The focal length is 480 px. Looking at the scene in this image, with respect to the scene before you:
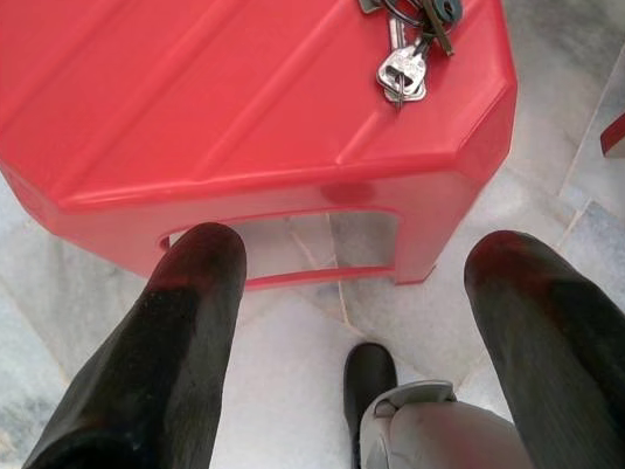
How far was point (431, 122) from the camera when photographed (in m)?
0.229

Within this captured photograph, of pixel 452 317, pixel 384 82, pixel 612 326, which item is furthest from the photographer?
pixel 452 317

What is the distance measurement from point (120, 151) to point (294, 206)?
0.091m

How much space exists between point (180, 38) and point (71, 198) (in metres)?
0.097

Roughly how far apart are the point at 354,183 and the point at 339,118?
32mm

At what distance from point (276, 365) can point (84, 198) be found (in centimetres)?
45.3

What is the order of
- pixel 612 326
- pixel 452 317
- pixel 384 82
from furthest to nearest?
pixel 452 317 > pixel 384 82 > pixel 612 326

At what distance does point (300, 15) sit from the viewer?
239 mm

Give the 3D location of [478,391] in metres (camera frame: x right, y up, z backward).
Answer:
(0.219, -0.206, -0.622)

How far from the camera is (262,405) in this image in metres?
0.635

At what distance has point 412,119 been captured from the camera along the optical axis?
0.751ft

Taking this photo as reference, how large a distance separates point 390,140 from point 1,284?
0.672m

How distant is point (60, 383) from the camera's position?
659mm

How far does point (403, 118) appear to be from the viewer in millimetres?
229

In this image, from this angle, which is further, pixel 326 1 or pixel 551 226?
pixel 551 226

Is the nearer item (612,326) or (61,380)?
(612,326)

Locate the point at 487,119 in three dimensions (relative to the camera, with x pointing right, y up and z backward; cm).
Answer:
(8.7, 5.7, -23.3)

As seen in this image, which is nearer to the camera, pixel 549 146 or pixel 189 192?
pixel 189 192

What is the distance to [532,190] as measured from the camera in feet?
2.163

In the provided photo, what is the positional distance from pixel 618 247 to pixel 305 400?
47.5 cm

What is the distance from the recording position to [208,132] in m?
0.235

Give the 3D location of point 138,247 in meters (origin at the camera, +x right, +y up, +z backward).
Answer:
(-0.110, -0.008, -0.306)

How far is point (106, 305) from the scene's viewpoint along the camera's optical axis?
0.669 metres
